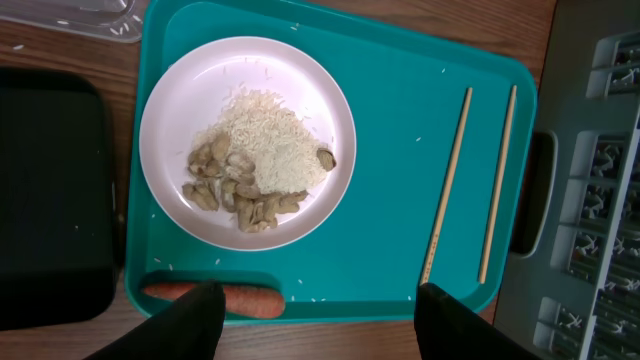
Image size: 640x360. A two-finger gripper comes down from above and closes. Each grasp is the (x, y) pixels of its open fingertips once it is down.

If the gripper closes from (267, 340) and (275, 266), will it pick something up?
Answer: Yes

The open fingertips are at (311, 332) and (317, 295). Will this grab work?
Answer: Yes

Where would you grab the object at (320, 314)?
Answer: [[312, 324], [315, 303]]

